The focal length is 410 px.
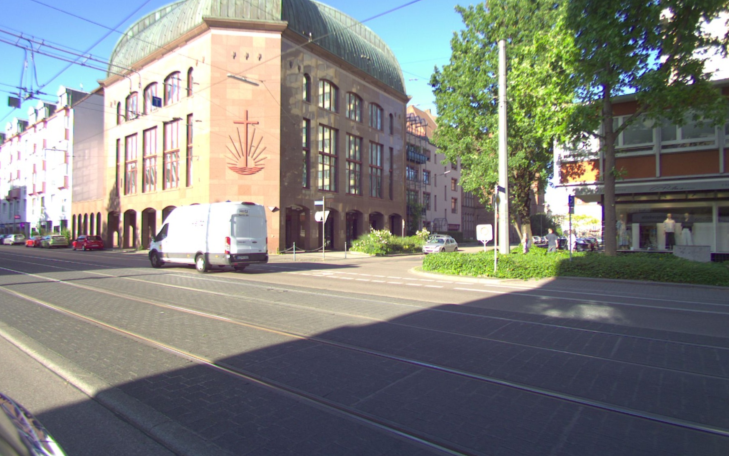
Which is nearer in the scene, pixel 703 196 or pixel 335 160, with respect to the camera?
pixel 703 196

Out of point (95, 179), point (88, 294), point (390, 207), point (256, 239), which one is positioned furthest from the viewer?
point (95, 179)

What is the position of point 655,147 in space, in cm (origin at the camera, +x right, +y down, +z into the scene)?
(1600, -433, 2291)

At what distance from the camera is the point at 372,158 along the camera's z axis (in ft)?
132

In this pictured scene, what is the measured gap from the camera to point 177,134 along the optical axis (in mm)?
32107

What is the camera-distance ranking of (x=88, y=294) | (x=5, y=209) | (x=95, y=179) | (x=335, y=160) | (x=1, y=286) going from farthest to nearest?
(x=5, y=209)
(x=95, y=179)
(x=335, y=160)
(x=1, y=286)
(x=88, y=294)

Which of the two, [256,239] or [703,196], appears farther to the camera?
[703,196]

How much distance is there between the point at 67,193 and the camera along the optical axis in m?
46.7

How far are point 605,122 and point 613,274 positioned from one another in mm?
6463

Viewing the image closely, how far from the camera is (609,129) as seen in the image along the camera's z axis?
2060 cm

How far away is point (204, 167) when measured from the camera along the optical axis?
1151 inches

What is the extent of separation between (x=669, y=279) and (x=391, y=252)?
769 inches

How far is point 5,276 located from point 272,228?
873cm

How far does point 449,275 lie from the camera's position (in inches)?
615

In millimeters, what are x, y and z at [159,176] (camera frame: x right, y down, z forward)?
(-16881, -4094, 33022)

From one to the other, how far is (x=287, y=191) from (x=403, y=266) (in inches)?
471

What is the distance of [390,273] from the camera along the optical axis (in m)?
17.7

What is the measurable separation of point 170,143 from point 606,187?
3054cm

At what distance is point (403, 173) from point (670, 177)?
27.5m

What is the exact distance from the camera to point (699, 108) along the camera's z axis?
61.5 feet

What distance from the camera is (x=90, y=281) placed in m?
11.6

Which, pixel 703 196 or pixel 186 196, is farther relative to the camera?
pixel 186 196

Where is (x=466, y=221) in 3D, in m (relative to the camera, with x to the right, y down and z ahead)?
(18.50, -1.22, 74.91)
